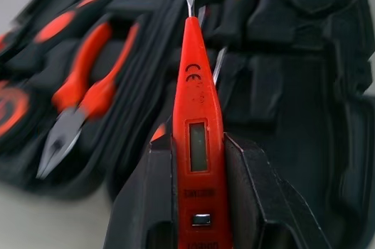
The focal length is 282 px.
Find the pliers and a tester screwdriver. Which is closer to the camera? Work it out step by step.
Pliers: at (76, 109), depth ≈ 19.4 cm
Tester screwdriver: at (196, 149), depth ≈ 8.7 cm
Compare the depths: 8.7 < 19.4
Closer to the camera: tester screwdriver
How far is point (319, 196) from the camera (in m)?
0.152
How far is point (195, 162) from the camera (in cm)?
8.5
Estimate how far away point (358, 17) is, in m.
0.201
